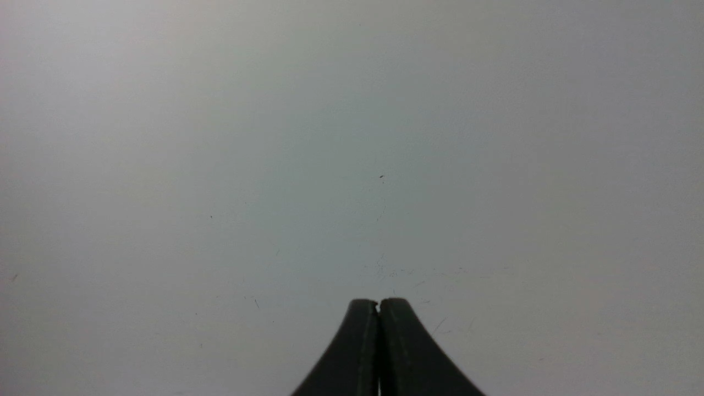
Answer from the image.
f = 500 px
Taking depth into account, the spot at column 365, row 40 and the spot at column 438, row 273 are 21 cm apart.
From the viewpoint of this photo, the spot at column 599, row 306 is 43 cm away.
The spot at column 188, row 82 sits 43 cm from the camera.
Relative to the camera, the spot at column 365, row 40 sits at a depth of 42 cm.
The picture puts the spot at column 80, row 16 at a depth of 42 cm.
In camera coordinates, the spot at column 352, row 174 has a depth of 43 cm.
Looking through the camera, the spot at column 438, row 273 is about 44 cm away.
